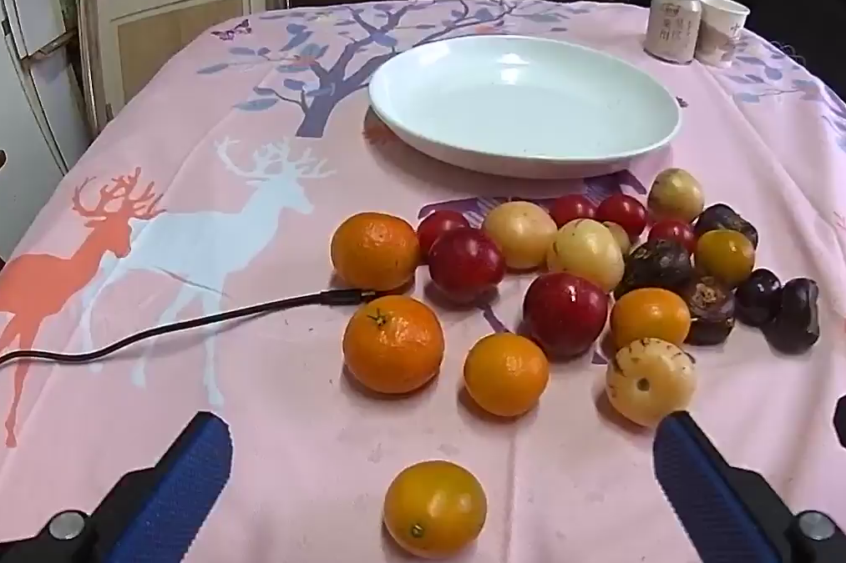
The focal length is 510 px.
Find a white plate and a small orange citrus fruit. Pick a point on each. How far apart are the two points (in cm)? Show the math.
White plate: pixel (492, 103), depth ≈ 43.2 cm
Small orange citrus fruit: pixel (395, 337), depth ≈ 21.7 cm
Offset in the image plane ≈ 18.9 cm
Depth offset = 43.2 - 21.7 = 21.5 cm
Straight-line distance = √(offset in the image plane² + depth offset²) = √(18.9² + 21.5²) = 28.6 cm
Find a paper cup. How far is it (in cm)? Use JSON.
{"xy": [724, 17], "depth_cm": 50.2}
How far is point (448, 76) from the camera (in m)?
0.461
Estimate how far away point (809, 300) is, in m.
0.231
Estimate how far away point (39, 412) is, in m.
0.210
